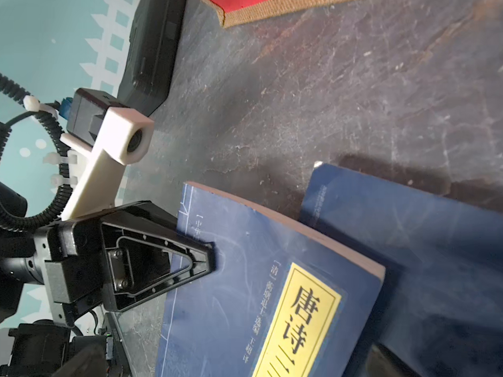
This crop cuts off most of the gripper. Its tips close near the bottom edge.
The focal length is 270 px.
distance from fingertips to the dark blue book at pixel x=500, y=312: 84mm.
